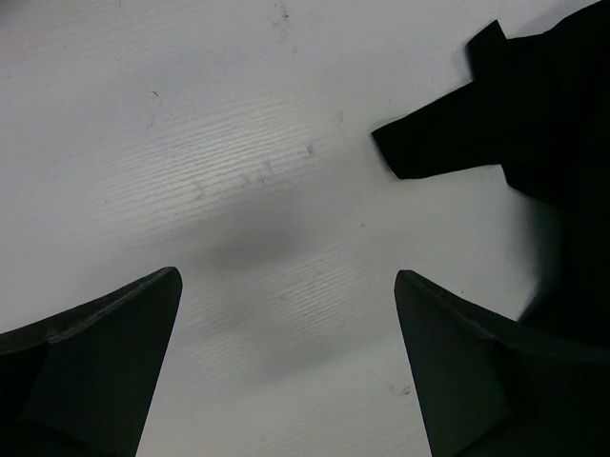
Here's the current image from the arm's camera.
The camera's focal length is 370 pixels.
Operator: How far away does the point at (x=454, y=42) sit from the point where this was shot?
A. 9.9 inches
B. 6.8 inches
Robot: A
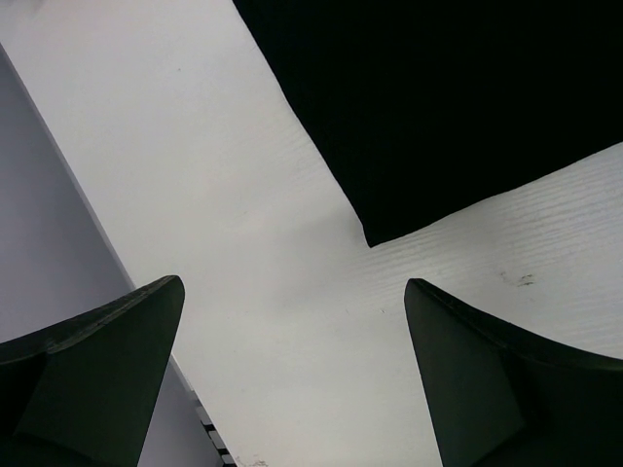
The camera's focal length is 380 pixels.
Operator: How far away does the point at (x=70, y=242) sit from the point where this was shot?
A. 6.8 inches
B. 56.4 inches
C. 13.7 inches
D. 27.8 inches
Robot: C
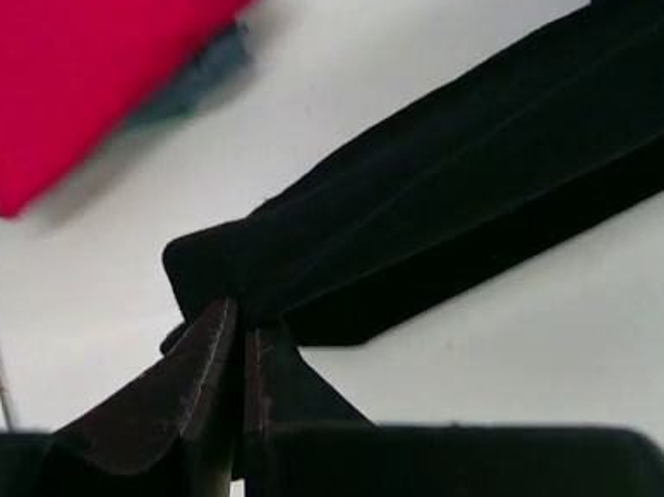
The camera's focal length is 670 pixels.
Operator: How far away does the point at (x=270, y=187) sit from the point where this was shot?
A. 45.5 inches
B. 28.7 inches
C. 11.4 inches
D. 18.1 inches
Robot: D
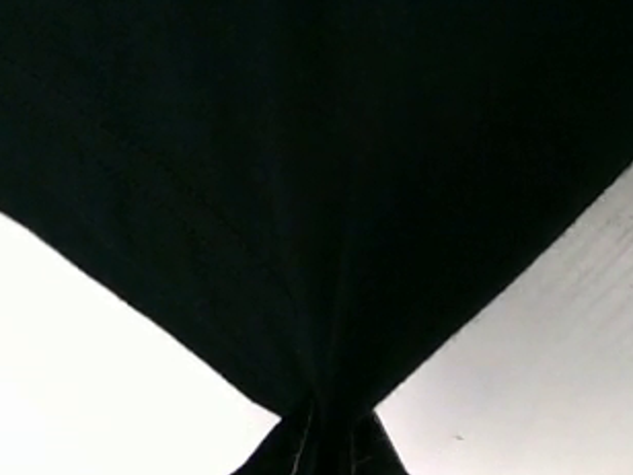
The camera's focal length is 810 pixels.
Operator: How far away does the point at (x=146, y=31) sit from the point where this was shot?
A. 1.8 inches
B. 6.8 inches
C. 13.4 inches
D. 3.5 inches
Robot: B
